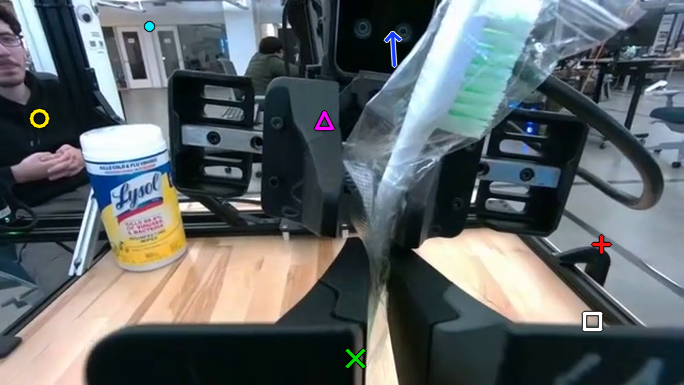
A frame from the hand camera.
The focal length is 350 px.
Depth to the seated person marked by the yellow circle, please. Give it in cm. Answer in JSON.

{"value_cm": 114.4}

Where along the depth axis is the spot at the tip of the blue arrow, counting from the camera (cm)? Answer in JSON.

{"value_cm": 16.1}

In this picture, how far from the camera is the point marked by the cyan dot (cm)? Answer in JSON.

{"value_cm": 438.0}

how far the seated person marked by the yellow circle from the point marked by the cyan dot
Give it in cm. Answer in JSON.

{"value_cm": 401.1}

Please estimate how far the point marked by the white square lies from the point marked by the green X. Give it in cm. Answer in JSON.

{"value_cm": 51.6}

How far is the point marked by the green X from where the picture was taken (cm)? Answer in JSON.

{"value_cm": 3.6}

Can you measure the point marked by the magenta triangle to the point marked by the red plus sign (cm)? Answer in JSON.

{"value_cm": 267.1}

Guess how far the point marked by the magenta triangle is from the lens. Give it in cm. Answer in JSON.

{"value_cm": 12.8}

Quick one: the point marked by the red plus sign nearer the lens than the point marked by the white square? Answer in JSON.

{"value": false}

